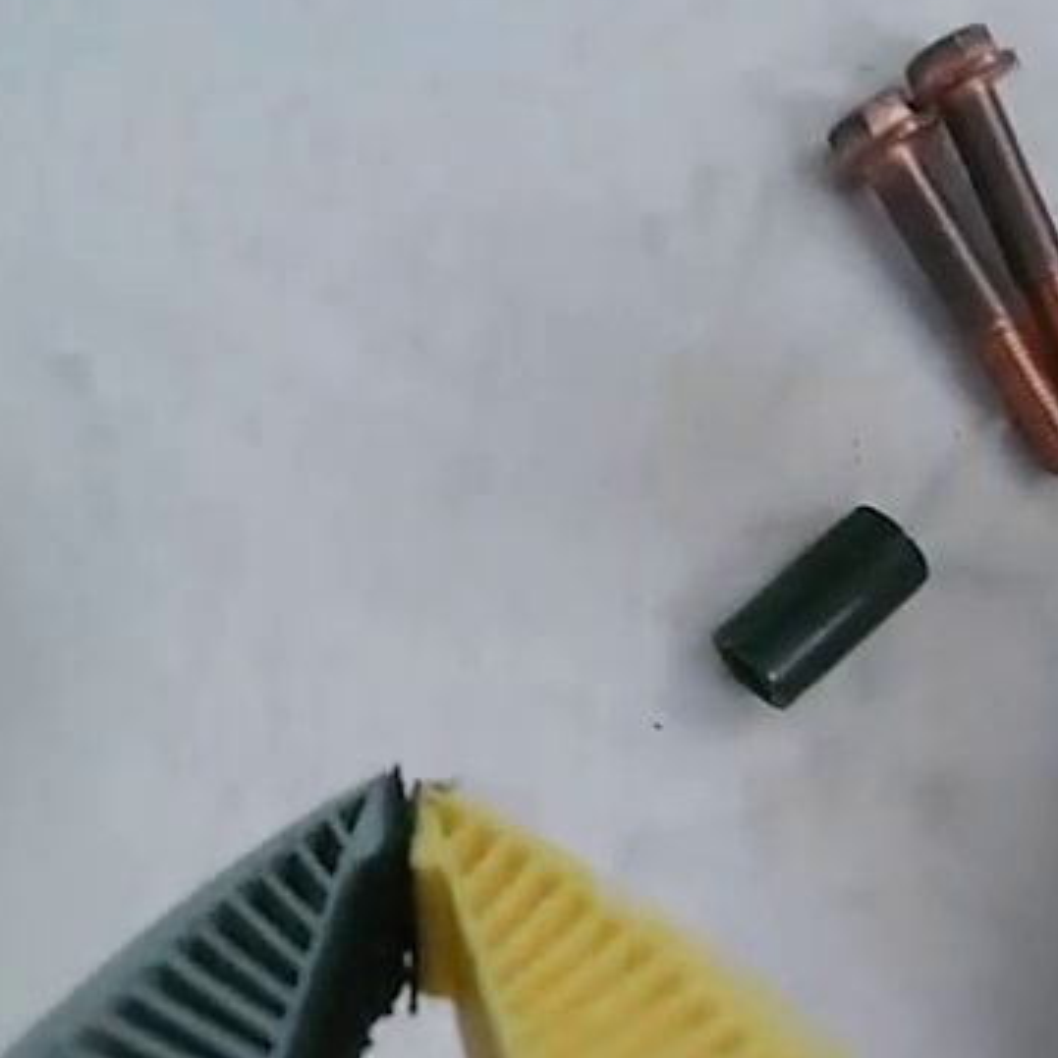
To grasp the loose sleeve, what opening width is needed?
1.7cm
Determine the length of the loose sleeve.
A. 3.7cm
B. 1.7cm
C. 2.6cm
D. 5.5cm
A
